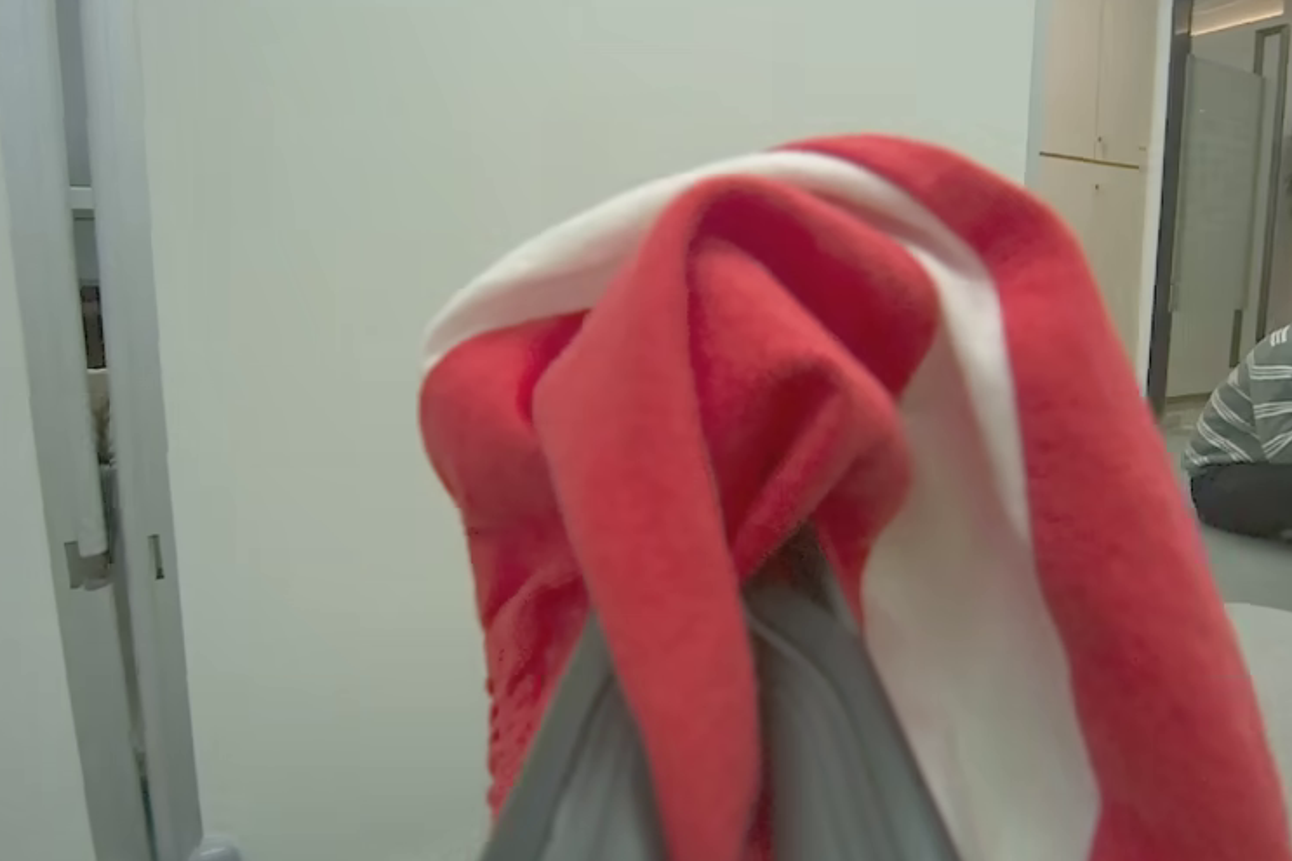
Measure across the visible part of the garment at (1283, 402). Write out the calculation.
True size ≈ 34.7 cm
Endpoints: (1283, 462), (1285, 327)
Size in pixels = √((1285 - 1283)² + (462 - 327)²) = 135 px
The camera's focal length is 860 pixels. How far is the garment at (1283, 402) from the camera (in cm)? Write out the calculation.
Distance = focal length × true size / size in pixels = 860 × 34.7 / 135 = 221.1 cm
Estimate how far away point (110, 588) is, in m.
0.632
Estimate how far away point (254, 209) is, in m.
0.650
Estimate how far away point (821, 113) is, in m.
0.910
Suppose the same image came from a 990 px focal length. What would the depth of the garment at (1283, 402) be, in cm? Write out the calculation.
Distance = focal length × true size / size in pixels = 990 × 34.7 / 135 = 254.5 cm
